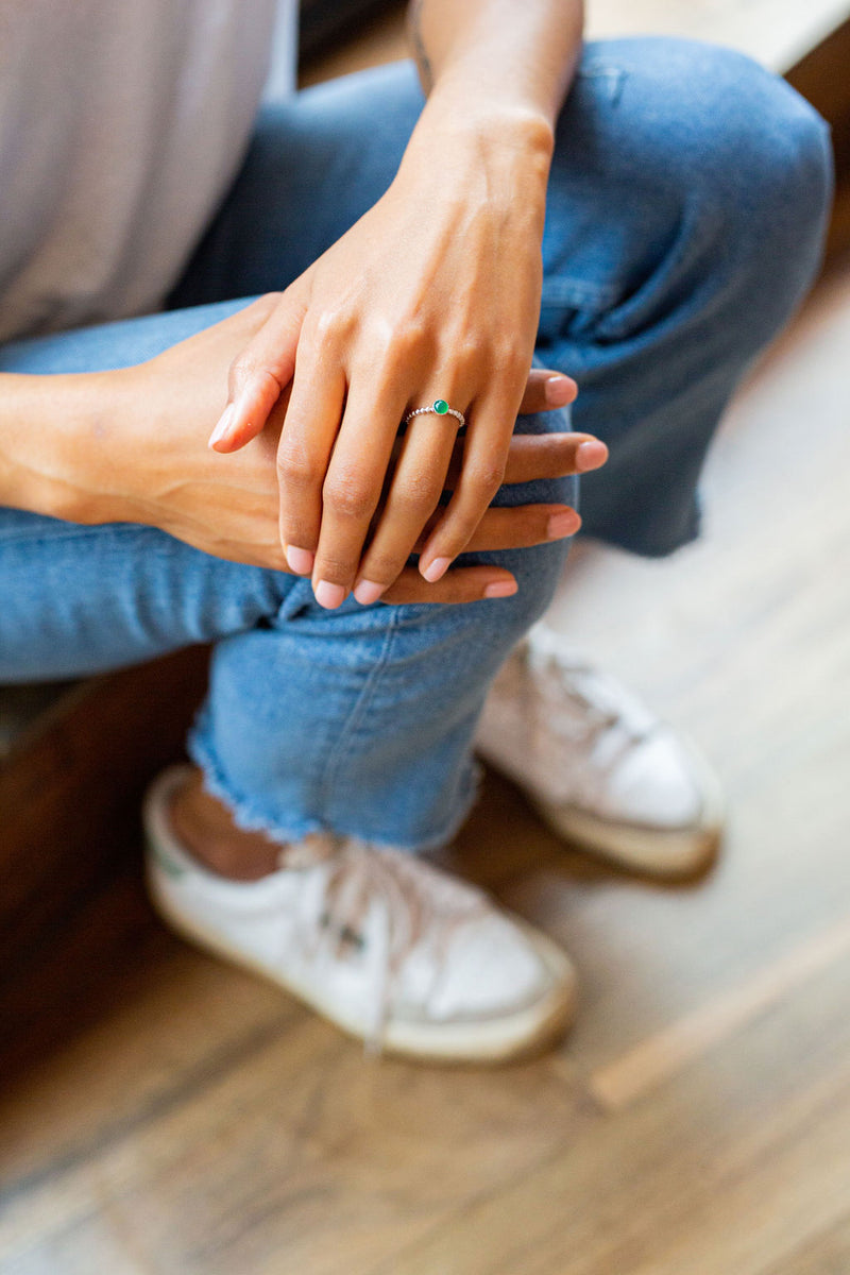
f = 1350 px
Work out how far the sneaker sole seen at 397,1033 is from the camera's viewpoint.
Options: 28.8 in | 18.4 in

28.8 in

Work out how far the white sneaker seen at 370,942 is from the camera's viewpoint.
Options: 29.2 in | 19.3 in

29.2 in

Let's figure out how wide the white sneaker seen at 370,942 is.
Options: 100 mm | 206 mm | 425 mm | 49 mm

100 mm

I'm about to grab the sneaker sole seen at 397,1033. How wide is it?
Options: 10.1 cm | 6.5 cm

10.1 cm

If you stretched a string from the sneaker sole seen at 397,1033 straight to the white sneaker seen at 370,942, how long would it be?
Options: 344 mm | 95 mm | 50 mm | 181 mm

50 mm

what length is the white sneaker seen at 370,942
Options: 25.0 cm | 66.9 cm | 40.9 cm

25.0 cm

